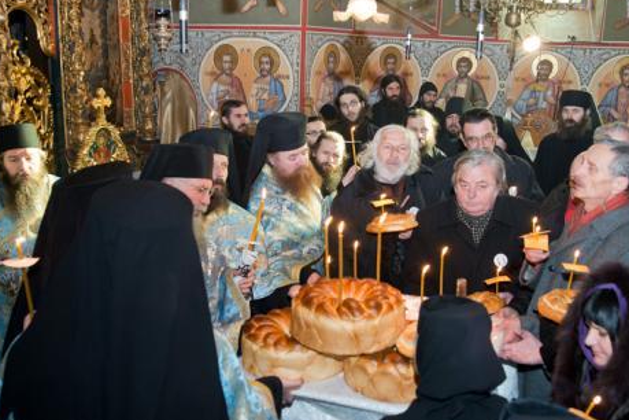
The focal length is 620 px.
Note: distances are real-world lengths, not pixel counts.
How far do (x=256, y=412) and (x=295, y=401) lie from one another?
2.66 ft

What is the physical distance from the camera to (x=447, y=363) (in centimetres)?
190

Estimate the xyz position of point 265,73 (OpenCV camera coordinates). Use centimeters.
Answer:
(-83, -229, 1066)

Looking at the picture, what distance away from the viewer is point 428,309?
203 cm

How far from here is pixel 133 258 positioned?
1.79 m

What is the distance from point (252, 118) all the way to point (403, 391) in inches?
337

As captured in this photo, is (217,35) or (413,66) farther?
(413,66)

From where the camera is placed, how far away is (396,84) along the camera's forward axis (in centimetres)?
962

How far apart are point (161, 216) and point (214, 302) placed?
1.47 meters

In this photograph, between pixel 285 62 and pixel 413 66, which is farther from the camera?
pixel 413 66

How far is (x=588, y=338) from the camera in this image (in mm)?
2191

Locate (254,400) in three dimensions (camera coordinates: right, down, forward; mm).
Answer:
(-218, 687, 2236)

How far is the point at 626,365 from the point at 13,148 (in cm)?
397

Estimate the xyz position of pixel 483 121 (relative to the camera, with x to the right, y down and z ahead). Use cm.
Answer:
(146, -76, 541)

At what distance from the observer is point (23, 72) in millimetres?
7003

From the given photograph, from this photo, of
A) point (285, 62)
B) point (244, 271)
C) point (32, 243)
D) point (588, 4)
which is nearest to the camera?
point (244, 271)

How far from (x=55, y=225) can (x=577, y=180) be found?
275 centimetres

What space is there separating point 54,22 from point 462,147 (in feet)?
16.3

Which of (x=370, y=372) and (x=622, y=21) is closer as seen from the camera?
(x=370, y=372)

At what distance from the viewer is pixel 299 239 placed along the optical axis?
4567 millimetres

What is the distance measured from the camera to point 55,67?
7567 mm

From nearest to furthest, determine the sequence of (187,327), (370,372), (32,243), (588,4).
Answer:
(187,327) < (370,372) < (32,243) < (588,4)

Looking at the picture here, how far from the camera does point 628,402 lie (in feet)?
6.70
